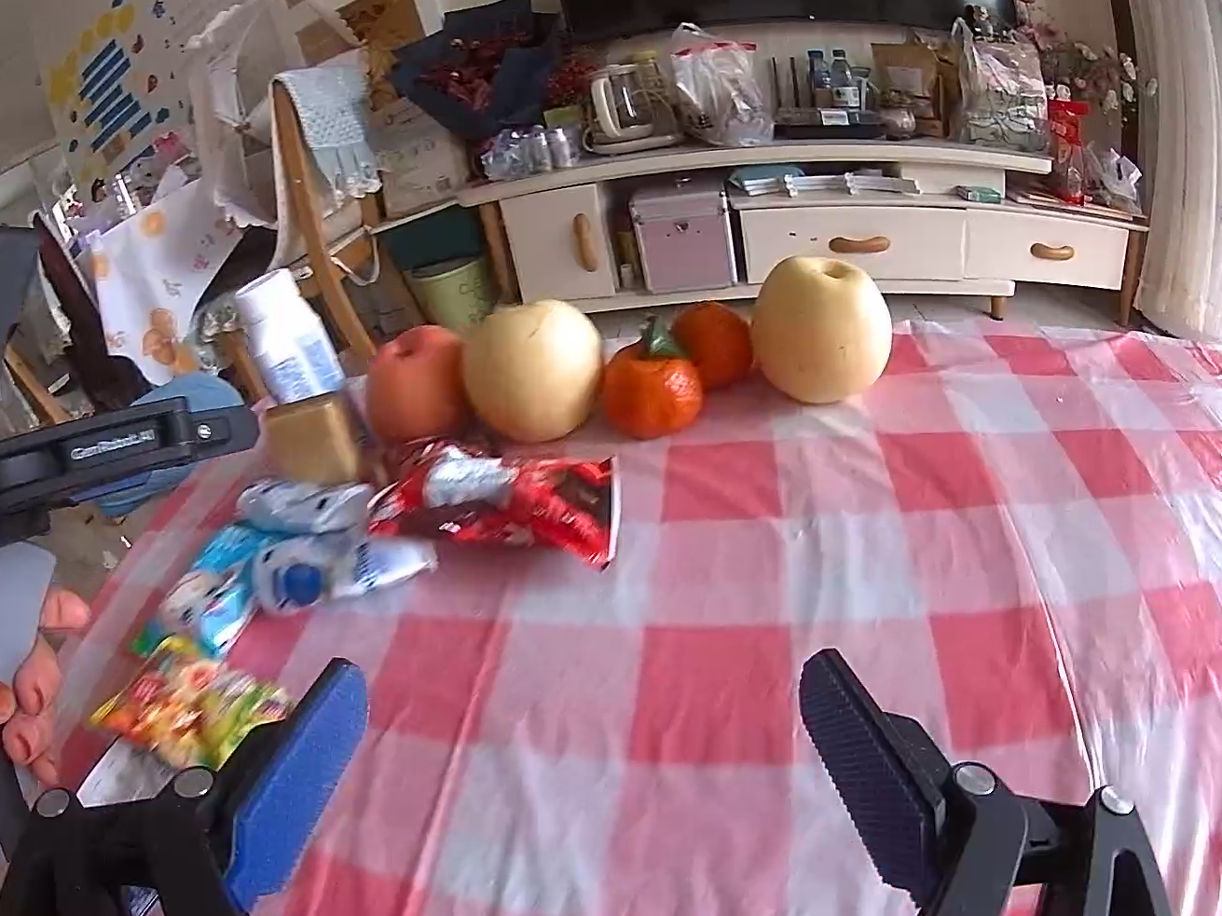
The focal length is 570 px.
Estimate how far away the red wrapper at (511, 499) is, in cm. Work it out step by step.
Real size ≈ 9.9 cm
Edges: (396, 483), (619, 515)
Size in the image = √((619 − 396)² + (515 − 483)²) = 225 px
Depth = focal length × real size / size in the image = 570 × 9.9 / 225 = 25.1 cm
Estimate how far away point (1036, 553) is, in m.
0.187
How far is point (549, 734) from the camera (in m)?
0.190
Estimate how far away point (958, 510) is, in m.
0.217
